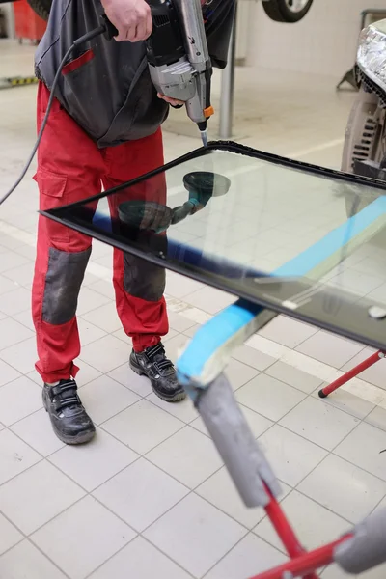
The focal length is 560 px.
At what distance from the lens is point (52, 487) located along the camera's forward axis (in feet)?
4.70

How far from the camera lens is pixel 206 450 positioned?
156 centimetres

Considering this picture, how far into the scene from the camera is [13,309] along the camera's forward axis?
2.20 m

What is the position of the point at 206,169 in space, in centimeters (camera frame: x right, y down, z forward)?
(3, -28, 133)

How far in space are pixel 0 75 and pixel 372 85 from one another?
5.69 m

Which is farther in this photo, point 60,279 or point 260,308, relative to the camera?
point 60,279

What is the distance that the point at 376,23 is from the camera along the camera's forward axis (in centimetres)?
223

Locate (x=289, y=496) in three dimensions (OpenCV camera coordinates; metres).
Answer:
(0.24, 0.52, 1.43)

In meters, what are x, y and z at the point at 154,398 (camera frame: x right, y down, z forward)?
(-0.12, 0.34, 1.76)

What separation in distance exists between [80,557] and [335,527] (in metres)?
0.60

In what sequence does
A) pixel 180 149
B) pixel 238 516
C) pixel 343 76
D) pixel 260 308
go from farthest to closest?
pixel 343 76
pixel 180 149
pixel 238 516
pixel 260 308

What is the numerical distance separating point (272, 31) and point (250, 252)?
816 centimetres

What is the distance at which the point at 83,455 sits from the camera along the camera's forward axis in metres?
1.54

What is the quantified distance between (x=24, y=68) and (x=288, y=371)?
661 cm

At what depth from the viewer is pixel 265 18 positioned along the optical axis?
27.0 ft

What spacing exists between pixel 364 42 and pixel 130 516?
6.23 feet

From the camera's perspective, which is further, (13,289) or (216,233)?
(13,289)

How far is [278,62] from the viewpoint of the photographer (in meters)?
8.40

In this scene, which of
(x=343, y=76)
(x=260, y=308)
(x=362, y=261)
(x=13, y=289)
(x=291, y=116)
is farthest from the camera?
(x=343, y=76)

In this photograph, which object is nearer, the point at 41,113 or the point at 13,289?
the point at 41,113

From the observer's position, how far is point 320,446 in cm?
158

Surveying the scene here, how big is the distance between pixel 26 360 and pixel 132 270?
52cm

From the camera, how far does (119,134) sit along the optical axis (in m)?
1.43
